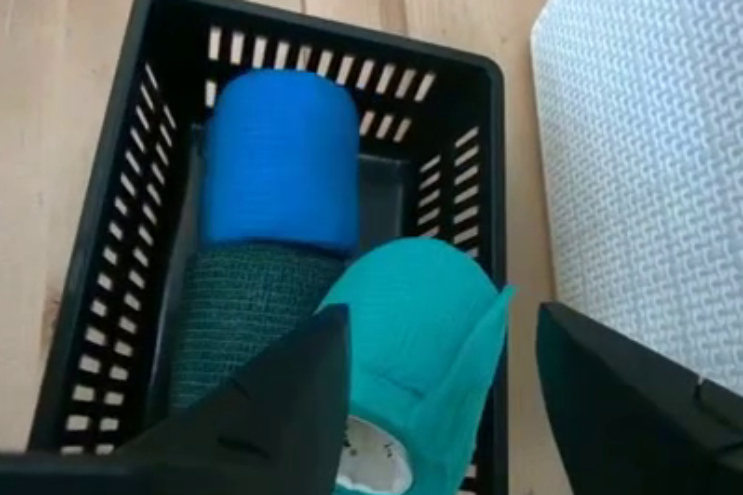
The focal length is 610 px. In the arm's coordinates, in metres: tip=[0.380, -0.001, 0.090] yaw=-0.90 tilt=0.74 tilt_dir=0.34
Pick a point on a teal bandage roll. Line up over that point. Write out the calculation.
Teal bandage roll: at (429, 307)
Spot straight below the gripper: (414, 340)
Error right in the image: about 0.003 m
Error up in the image: about 0.008 m
Image right, in the arm's axes = (cos(yaw), sin(yaw)) = (cos(-0.90), sin(-0.90)) = (0.622, -0.783)
Image up, in the arm's axes = (-sin(yaw), cos(yaw)) = (0.783, 0.622)
Move = error right * image right + error up * image up = 0.003 * (0.622, -0.783) + 0.008 * (0.783, 0.622) = (0.008, 0.003) m
Target = tip + move = (0.380, -0.001) + (0.008, 0.003) = (0.388, 0.002) m
Distance to move = sqrt(0.008^2 + 0.003^2) = 0.009 m
Already lined up (within 0.02 m)? 0.009 < 0.02, so yes
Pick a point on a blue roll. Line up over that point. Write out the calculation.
Blue roll: at (283, 129)
Spot straight below the gripper: (414, 340)
Error right in the image: about -0.028 m
Error up in the image: about 0.064 m
Image right, in the arm's axes = (cos(yaw), sin(yaw)) = (cos(-0.90), sin(-0.90)) = (0.622, -0.783)
Image up, in the arm's axes = (-sin(yaw), cos(yaw)) = (0.783, 0.622)
Move = error right * image right + error up * image up = -0.028 * (0.622, -0.783) + 0.064 * (0.783, 0.622) = (0.033, 0.062) m
Target = tip + move = (0.380, -0.001) + (0.033, 0.062) = (0.413, 0.061) m
Distance to move = sqrt(0.033^2 + 0.062^2) = 0.070 m
Already lined up (within 0.02 m)? 0.070 >= 0.02, so no
